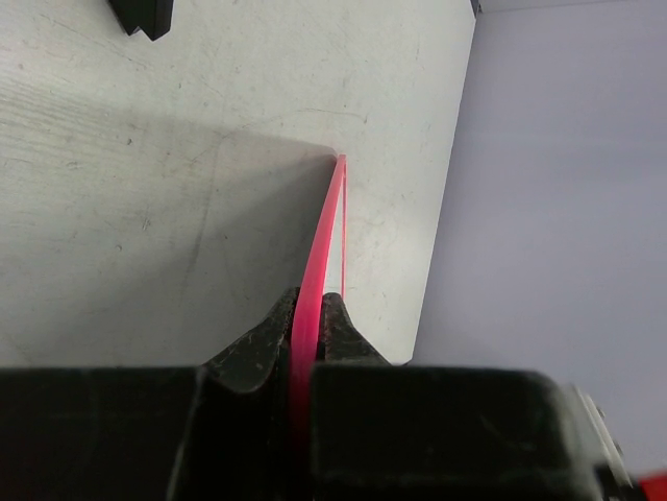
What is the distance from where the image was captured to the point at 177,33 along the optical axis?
0.222 metres

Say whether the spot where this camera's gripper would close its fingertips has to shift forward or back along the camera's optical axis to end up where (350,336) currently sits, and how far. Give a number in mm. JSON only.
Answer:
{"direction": "back", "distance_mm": 50}

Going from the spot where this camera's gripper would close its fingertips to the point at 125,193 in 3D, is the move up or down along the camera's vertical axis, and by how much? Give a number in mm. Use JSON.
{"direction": "up", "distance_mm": 49}

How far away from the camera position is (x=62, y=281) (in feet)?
0.634

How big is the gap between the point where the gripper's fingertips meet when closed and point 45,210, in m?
0.129

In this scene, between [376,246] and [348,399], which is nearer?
[348,399]

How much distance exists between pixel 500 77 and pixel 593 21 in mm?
169

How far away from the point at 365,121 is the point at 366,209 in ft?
0.330

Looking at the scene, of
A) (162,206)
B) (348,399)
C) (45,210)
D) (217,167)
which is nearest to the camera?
(348,399)

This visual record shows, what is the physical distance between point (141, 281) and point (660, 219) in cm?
80.0

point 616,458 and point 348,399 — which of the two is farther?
point 616,458

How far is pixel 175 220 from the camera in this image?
0.246 meters

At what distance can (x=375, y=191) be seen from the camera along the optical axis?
19.62 inches

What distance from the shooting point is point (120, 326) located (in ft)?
0.740

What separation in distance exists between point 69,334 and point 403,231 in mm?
492

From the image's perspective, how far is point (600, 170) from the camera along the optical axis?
0.713 meters

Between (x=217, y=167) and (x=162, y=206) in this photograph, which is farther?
(x=217, y=167)

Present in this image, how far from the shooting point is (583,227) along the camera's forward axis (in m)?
0.723

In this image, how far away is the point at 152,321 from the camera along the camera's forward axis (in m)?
0.244

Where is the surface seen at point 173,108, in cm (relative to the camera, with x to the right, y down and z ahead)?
(-8.5, -8.2, 22.9)

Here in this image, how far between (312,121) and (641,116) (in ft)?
2.149

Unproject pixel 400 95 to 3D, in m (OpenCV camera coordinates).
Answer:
(0.095, -0.200, 0.514)

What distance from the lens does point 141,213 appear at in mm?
224

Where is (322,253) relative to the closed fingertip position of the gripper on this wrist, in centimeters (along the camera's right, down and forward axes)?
(0.4, -1.7, -1.0)

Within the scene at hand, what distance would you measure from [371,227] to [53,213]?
0.372m

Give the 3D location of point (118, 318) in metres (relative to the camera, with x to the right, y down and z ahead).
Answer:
(-0.114, 0.035, 0.223)

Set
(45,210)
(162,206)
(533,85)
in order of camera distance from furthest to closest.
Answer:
(533,85) → (162,206) → (45,210)
